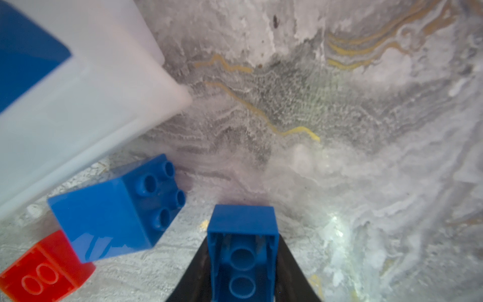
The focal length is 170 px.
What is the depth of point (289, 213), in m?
0.097
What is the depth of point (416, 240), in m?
0.093
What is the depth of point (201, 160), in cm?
9.4
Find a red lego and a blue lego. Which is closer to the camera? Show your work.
Red lego: pixel (47, 274), depth ≈ 9.8 cm
Blue lego: pixel (114, 216), depth ≈ 6.9 cm
Compare the depths: 6.9 < 9.8
Answer: blue lego
